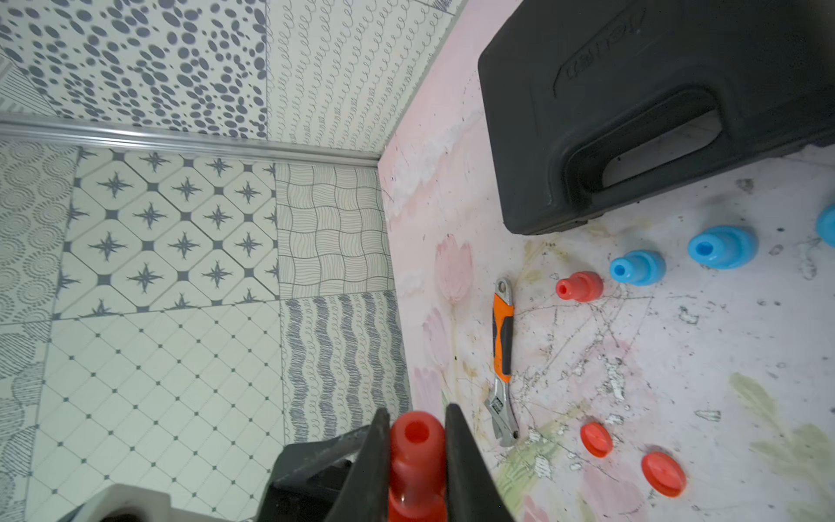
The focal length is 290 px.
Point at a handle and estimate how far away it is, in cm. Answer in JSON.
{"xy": [502, 310], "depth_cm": 36.0}
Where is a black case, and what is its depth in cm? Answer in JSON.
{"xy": [598, 73], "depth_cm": 19.8}
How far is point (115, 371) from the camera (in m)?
0.486
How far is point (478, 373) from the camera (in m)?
0.430
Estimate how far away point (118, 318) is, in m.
0.506
